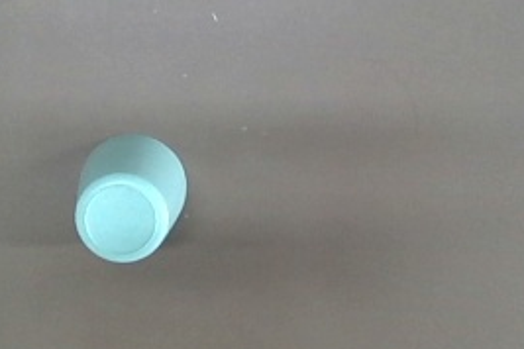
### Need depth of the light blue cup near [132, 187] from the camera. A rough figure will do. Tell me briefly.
About 18 inches.

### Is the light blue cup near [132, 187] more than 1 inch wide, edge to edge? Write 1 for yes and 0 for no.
1

